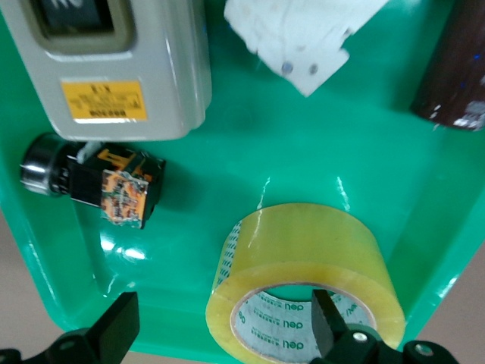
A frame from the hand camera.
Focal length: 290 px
Query: how much to nudge the hand left or right for the glossy translucent-yellow tape at (303, 291)
I need it in centimetres. Reply in plain English.
Result: With respect to the gripper tips, the lateral displacement of the glossy translucent-yellow tape at (303, 291) is 5.4 cm to the right.
Query: Along the tool's pointing axis, how far past the tip is the glossy translucent-yellow tape at (303, 291), in centimetres? Reply in plain English.
Result: The along-axis distance from the fingertips to the glossy translucent-yellow tape at (303, 291) works out to 5.5 cm.
